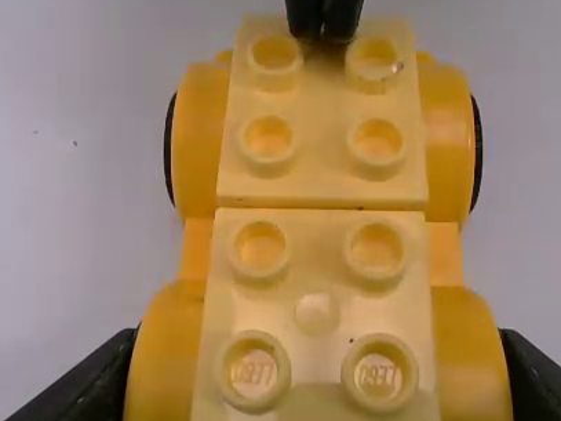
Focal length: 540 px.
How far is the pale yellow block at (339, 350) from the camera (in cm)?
7.4
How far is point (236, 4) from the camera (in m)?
0.153
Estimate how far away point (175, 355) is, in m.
0.078
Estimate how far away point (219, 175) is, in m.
0.084
